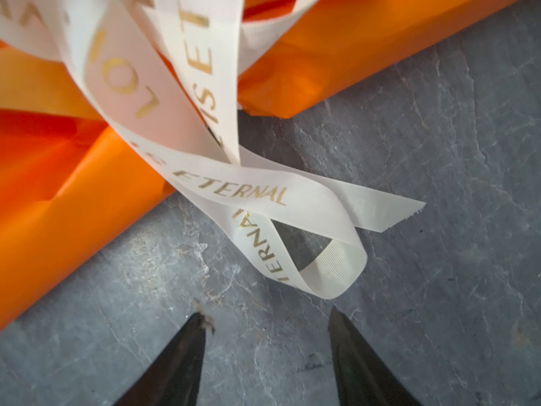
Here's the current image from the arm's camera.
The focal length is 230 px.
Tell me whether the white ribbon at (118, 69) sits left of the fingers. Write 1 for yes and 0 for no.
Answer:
1
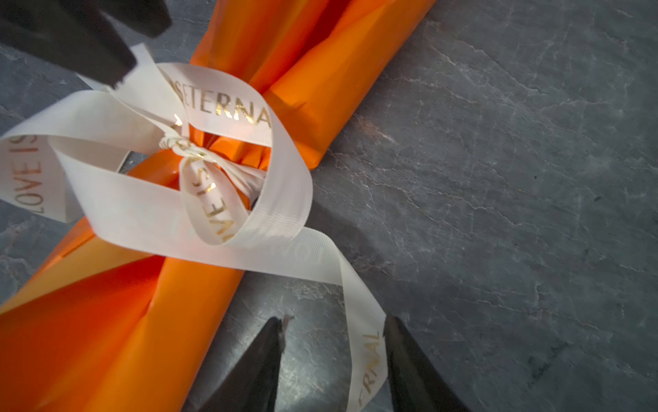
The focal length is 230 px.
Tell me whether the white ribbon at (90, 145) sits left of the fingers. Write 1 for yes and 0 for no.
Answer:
1
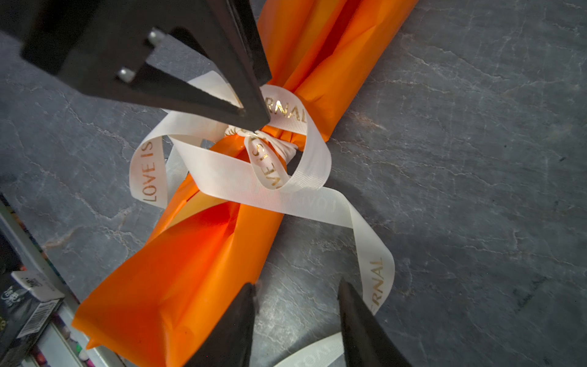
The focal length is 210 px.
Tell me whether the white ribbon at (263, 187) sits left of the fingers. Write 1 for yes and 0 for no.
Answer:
1
